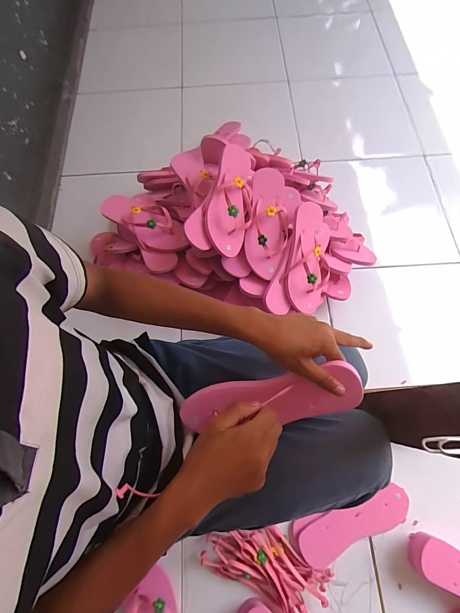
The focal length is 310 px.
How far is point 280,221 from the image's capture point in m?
0.70

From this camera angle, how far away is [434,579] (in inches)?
22.19

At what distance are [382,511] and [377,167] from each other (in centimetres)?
99.3

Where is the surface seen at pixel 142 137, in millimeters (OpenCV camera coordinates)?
(-356, -688, 1255)

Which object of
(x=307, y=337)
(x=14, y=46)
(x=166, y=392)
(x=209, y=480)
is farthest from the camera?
(x=14, y=46)

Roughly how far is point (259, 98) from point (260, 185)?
0.67 m

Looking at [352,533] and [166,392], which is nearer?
[166,392]

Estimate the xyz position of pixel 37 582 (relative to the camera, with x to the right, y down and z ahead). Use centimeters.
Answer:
(-14.8, 21.3, 23.7)

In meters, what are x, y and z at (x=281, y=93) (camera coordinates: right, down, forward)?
(0.194, -0.798, 1.157)

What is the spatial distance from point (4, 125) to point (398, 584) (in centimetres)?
140.6

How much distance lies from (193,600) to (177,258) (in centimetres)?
70.6

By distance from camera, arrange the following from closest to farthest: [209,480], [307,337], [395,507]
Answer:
[209,480] → [307,337] → [395,507]

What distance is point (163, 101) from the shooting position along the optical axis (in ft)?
3.68

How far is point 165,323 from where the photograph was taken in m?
0.43

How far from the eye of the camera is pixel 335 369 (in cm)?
38.9

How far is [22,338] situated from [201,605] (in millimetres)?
683

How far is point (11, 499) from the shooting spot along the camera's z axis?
189mm

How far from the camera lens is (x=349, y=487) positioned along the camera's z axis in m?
0.40

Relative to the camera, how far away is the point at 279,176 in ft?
2.23

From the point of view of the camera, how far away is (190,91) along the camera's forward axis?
3.559 feet

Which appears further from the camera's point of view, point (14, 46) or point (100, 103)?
point (100, 103)

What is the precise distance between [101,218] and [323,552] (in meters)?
1.07
